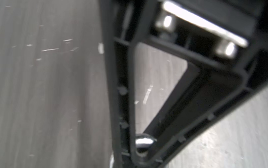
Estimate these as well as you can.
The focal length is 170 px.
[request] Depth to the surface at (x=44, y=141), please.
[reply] 15.7 centimetres
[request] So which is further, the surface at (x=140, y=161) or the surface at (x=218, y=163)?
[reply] the surface at (x=218, y=163)
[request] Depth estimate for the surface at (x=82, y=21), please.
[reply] 20.8 centimetres
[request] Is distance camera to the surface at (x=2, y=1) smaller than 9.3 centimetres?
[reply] no
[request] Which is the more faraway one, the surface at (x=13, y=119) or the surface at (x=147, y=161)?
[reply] the surface at (x=13, y=119)
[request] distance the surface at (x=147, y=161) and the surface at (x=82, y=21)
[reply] 18.1 centimetres
